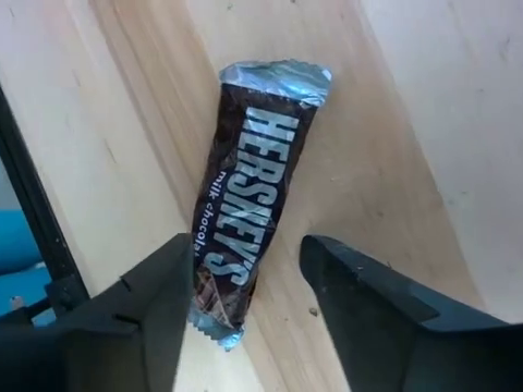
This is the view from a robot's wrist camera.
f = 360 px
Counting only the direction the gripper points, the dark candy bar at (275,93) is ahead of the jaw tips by 0.7 centimeters.
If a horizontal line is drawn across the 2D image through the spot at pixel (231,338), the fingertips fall above it.
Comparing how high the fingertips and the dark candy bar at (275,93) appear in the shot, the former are lower.
